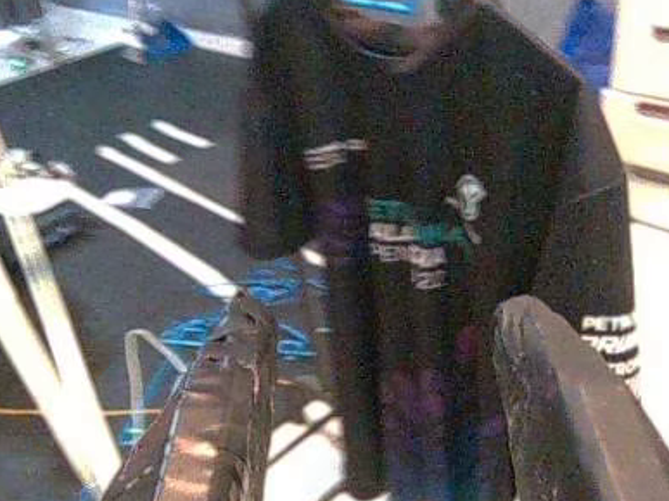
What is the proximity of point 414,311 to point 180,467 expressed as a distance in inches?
22.56

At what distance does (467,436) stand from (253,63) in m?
0.421

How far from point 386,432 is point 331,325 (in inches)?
5.47

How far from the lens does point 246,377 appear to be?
0.085 meters

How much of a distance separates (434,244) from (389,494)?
0.344m

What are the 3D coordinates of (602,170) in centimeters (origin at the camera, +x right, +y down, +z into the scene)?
(16.8, -5.0, 44.6)

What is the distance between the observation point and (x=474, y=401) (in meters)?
0.689

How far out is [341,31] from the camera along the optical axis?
1.737 feet

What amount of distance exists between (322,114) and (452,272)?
0.563 feet

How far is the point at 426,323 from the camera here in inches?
24.77

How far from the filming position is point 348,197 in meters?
0.611

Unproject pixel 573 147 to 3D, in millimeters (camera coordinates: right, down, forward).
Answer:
(152, -66, 454)

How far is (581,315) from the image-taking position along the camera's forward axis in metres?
0.491

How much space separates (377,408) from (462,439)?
0.304ft

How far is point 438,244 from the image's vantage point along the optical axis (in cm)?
58.7

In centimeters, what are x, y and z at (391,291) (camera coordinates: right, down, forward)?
(5.1, 3.7, 64.2)

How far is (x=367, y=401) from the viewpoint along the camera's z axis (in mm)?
736

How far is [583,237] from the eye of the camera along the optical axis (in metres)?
0.466
